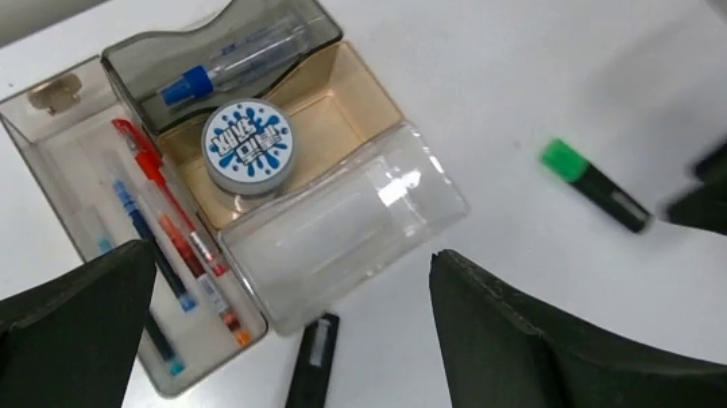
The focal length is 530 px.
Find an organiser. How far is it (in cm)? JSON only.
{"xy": [113, 155], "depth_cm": 41.5}
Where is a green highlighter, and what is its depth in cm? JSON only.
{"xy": [560, 158], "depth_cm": 45.1}
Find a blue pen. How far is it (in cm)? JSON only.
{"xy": [92, 220], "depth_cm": 39.8}
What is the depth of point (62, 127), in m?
0.411
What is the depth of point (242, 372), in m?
0.381
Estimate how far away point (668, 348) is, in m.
0.426
